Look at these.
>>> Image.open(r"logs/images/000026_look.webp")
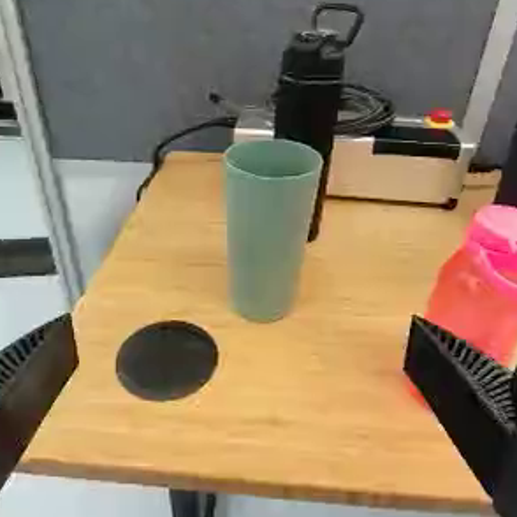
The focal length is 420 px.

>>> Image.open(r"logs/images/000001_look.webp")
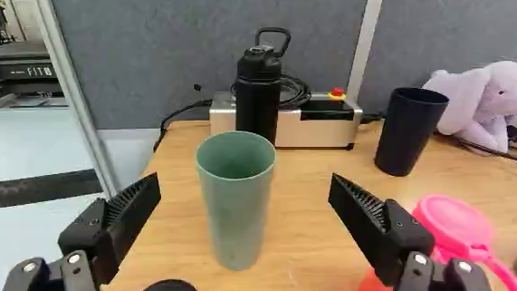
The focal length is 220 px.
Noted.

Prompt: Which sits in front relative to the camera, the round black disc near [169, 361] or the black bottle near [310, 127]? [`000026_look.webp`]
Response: the round black disc

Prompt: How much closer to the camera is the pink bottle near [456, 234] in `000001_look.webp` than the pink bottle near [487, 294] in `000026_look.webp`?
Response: 13.1 cm

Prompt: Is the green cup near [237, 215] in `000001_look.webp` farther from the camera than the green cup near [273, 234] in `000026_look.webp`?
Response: no

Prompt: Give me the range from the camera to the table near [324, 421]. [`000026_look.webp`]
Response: roughly 33.9 cm

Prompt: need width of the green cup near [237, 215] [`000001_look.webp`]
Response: roughly 7.1 cm

